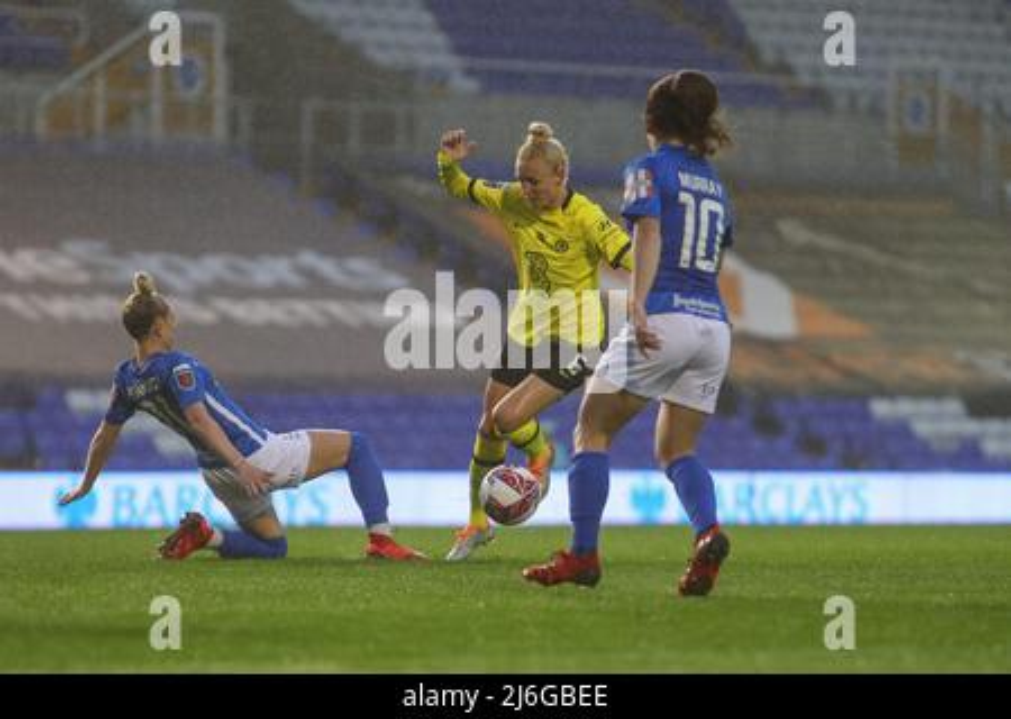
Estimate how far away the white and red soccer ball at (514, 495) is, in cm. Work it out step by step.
Endpoints: (479, 495), (542, 495)
Actual span ≈ 27.2 cm
Apparent span = 542 - 479 = 63 px
Focal length ≈ 4640 px
Depth = focal length * actual span / apparent span = 4640 * 27.2 / 63 = 2003.3 cm
